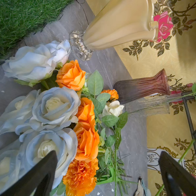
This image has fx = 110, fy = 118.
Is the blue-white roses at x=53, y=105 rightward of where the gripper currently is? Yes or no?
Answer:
No.
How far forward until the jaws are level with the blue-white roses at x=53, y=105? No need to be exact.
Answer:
I'd say 0.08 meters.
